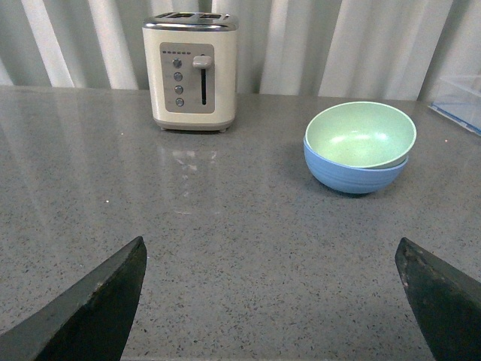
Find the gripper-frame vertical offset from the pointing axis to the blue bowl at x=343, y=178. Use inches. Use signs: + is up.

-4.1

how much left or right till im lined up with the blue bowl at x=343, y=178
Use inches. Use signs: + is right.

4.5

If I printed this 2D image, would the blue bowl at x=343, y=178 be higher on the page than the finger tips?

yes

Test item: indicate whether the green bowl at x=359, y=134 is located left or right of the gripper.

right

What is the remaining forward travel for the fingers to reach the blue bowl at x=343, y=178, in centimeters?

23.8

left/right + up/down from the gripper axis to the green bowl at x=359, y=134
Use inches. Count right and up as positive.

[6.6, -3.4]

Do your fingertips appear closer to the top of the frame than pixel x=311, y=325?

yes

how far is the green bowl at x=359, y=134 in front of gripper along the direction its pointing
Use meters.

0.341

